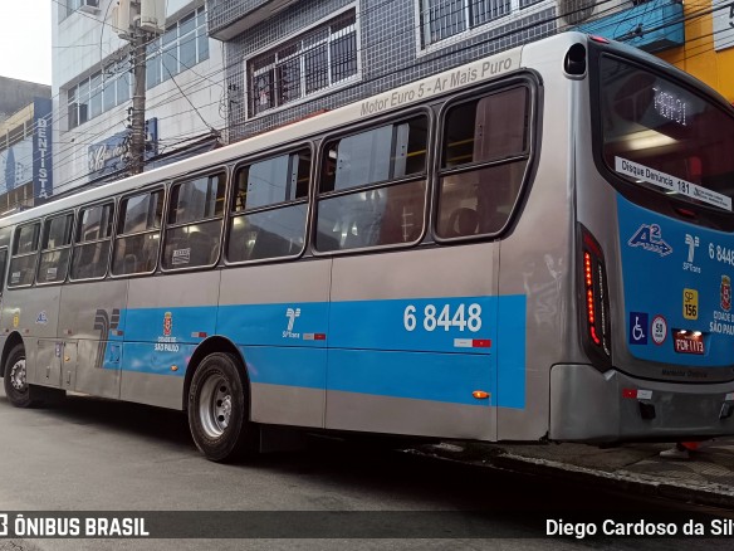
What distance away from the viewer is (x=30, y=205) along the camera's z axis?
91.6 feet

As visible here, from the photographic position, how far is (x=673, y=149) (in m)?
5.04

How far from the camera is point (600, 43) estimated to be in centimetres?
462

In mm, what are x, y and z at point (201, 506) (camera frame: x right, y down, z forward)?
(-1263, 1762, 5235)

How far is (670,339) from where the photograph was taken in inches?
182

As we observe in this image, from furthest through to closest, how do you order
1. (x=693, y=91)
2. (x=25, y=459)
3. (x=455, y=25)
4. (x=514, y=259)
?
1. (x=455, y=25)
2. (x=25, y=459)
3. (x=693, y=91)
4. (x=514, y=259)

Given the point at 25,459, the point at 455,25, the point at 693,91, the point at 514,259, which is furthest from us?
the point at 455,25

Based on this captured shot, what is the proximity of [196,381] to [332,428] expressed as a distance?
2.13 m

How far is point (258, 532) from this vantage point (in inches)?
181

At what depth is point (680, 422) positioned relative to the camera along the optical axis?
459cm

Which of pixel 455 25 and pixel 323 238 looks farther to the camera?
pixel 455 25

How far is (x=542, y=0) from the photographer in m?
10.8

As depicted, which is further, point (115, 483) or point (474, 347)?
point (115, 483)

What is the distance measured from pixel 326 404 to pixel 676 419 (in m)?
2.64

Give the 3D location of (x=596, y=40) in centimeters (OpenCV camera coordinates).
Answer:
(153, -157, 460)

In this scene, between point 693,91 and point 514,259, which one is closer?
point 514,259

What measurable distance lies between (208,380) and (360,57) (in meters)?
8.84

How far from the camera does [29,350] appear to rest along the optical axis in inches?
418

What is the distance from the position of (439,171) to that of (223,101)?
13.5 metres

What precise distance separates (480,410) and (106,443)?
520 cm

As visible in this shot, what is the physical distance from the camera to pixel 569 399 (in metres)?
4.11

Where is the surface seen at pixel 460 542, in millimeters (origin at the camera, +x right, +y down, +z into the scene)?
(601, 1714, 4412)

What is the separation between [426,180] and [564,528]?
2.66 meters
